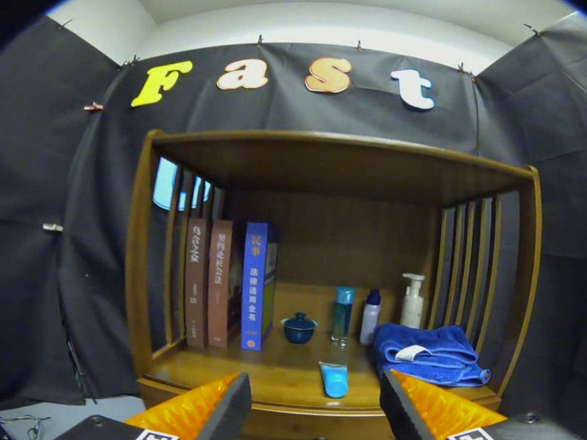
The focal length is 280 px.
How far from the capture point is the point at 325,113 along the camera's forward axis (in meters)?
1.061

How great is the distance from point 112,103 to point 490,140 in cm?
182.1

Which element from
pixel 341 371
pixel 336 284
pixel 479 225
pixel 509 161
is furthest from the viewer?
pixel 509 161

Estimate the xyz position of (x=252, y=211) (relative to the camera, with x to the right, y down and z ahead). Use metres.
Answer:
(-0.100, -0.025, 0.681)

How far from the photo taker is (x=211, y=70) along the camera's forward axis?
1.119 metres

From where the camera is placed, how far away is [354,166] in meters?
0.408

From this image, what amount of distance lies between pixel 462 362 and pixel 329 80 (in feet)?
4.061

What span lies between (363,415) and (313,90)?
1.231 metres

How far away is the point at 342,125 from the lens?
1.050 m

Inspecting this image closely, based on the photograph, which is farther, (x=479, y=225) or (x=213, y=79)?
(x=213, y=79)

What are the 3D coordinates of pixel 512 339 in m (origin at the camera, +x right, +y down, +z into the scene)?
(0.309, 0.181, 0.270)

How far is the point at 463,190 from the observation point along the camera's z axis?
0.439m

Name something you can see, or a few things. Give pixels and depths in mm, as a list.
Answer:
- wooden cabinet (141,283): 332 mm
- countertop (247,363): 402 mm
- drawer (321,432): 253 mm
- small blue tube (334,378): 332 mm
- folded blue towel (426,354): 334 mm
- pump bottle (412,301): 518 mm

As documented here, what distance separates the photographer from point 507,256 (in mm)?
770

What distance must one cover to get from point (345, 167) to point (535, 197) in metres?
0.294

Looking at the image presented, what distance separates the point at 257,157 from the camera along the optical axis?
0.408 metres

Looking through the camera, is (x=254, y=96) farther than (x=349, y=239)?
Yes

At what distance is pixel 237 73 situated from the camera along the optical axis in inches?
43.66
